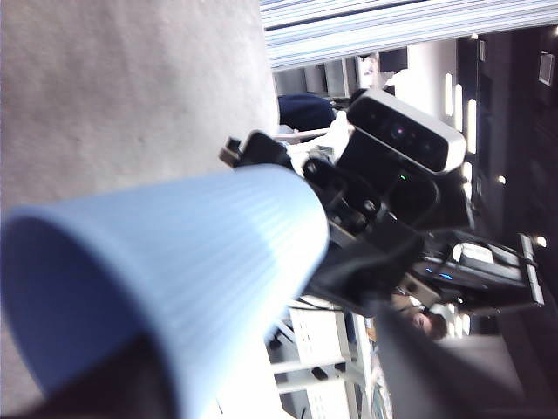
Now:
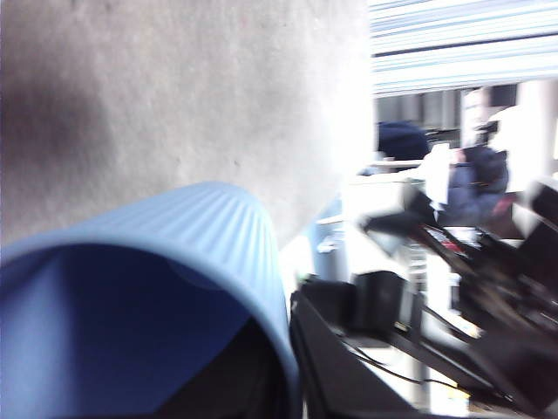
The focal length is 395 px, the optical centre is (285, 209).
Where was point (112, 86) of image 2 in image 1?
out of view
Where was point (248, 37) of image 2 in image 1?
[134, 12]
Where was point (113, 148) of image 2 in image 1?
[7, 132]
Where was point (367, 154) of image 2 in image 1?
[273, 124]
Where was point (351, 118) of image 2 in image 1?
[253, 89]
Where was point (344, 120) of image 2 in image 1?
[246, 91]
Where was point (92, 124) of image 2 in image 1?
out of view
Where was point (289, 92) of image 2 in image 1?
[186, 66]
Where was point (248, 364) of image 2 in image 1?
on the gripper
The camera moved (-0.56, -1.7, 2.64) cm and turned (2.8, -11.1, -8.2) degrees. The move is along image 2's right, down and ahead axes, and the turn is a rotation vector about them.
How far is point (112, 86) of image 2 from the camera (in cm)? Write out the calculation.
Match in image 1: out of view, so can't triangulate
Depth ≈ 25.0 cm
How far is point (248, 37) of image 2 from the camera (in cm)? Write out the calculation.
Match in image 1: (134, 12)
Lens distortion: small
Without the rotation = (134, 12) rotated by (-2.8, 11.1, 8.2) degrees = (244, 31)
Shift in y = 31 - 37 = -6 px, too small to triangulate
Depth ≈ 38.8 cm
